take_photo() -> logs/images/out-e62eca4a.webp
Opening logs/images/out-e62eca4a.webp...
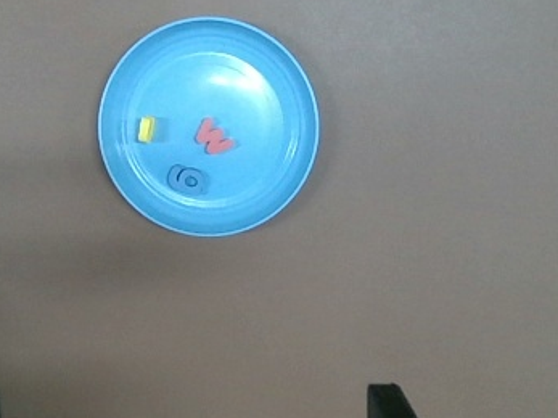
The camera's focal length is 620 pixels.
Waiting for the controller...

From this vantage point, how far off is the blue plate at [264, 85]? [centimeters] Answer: Approximately 56.2 centimeters.
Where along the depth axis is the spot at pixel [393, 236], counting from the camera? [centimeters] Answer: Approximately 60.5 centimeters.
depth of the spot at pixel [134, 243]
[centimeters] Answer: Approximately 59.3 centimeters.
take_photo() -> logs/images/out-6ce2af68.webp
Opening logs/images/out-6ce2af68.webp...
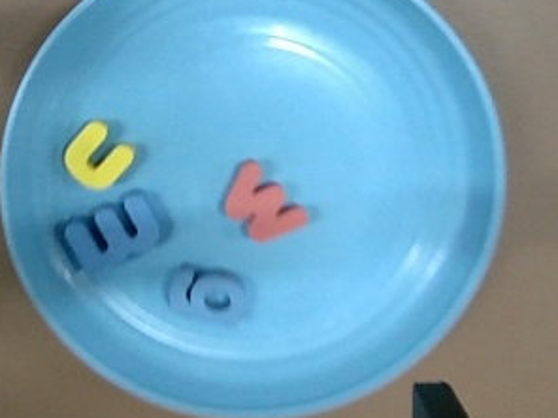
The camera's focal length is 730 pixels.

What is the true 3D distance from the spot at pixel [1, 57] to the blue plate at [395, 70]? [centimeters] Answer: Approximately 15.9 centimeters.
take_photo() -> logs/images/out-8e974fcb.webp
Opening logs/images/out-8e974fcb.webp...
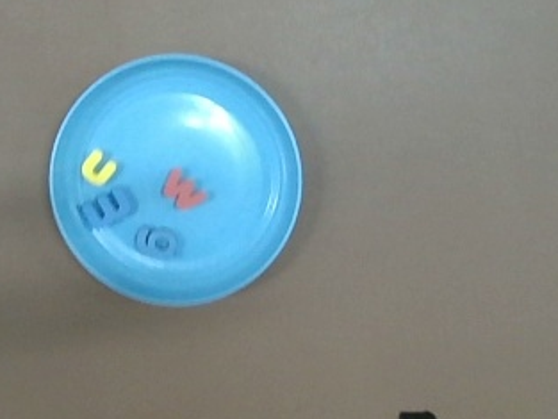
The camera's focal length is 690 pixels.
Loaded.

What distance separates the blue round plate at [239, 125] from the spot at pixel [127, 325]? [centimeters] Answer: Approximately 19.1 centimeters.
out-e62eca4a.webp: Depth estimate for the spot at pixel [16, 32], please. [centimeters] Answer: Approximately 54.6 centimeters.
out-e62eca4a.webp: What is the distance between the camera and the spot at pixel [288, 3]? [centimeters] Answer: Approximately 55.5 centimeters.
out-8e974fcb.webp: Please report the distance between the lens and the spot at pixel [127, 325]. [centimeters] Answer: Approximately 57.6 centimeters.
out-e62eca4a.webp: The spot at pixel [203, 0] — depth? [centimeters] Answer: Approximately 55.0 centimeters.
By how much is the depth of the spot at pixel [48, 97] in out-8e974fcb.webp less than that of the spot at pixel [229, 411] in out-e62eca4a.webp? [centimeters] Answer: 9.2 centimeters.
